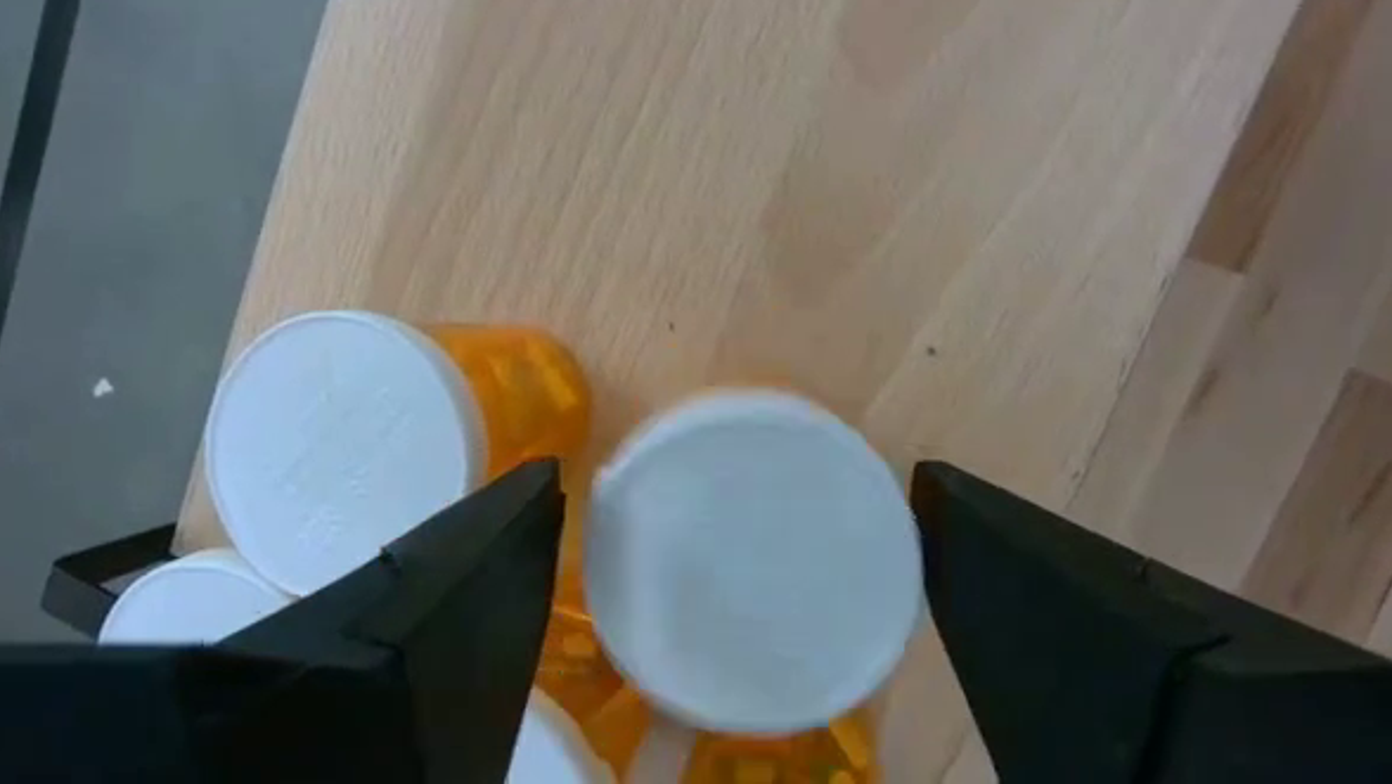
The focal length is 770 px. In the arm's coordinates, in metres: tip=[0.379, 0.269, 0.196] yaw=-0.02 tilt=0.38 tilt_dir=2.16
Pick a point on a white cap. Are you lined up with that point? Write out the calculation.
White cap: pixel (746, 560)
Where the gripper would land: (752, 497)
Gap right in the image ≈ 0.002 m
Gap up in the image ≈ -0.004 m
Image right, in the arm's axes = (cos(yaw), sin(yaw)) = (cos(-0.02), sin(-0.02)) = (1.000, -0.020)
Image up, in the arm's axes = (-sin(yaw), cos(yaw)) = (0.020, 1.000)
Move = gap right · image right + gap up · image up = 0.002 · (1.000, -0.020) + (-0.004) · (0.020, 1.000) = (0.002, -0.004) m
New position = tip + move = (0.379, 0.269) + (0.002, -0.004) = (0.381, 0.265) m
Distance to move = √(0.002² + (-0.004)²) = 0.004 m
Lined up (within 0.02 m)? 0.004 < 0.02, so yes
